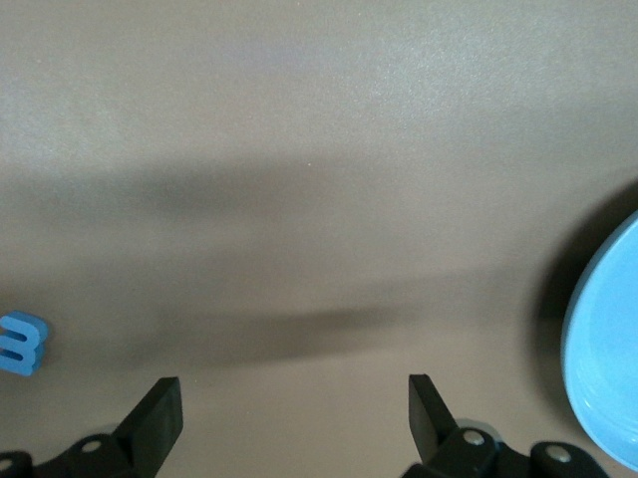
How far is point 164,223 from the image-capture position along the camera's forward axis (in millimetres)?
214

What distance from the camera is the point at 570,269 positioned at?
218 mm

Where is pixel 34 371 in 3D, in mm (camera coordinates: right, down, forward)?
(-176, 81, 234)

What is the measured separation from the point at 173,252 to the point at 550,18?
0.229 meters

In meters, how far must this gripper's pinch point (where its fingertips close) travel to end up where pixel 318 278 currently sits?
0.070

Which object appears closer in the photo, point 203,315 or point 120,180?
point 120,180

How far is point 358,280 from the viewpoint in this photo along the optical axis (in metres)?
0.222

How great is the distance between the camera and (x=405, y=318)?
0.747ft

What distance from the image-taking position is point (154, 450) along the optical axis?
124 millimetres

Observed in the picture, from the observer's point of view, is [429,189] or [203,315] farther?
[203,315]

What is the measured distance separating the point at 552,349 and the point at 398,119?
166mm

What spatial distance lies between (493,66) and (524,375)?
0.596 feet

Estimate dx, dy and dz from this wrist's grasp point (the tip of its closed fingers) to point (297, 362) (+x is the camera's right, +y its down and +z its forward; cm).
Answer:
(-0.4, 1.5, 7.2)

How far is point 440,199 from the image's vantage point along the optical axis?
0.685 feet

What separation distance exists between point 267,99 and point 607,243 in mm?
187

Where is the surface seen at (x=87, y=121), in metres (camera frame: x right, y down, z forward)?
(-0.122, -0.062, 0.200)

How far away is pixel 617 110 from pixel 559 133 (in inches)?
1.19

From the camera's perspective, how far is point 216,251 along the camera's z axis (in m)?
0.218

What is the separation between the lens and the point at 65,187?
20.9 centimetres

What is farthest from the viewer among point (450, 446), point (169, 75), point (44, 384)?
point (44, 384)

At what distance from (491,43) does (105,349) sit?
0.276 m

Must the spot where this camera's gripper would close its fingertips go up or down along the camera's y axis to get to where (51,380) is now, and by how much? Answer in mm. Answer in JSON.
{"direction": "down", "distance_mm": 29}

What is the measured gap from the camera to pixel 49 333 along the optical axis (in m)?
0.232

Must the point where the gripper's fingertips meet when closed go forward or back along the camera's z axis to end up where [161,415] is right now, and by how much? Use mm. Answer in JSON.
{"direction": "back", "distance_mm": 33}

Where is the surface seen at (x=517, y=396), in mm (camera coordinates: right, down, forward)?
(124, 99, 241)

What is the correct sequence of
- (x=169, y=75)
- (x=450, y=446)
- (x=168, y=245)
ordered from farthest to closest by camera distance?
(x=168, y=245) > (x=169, y=75) > (x=450, y=446)
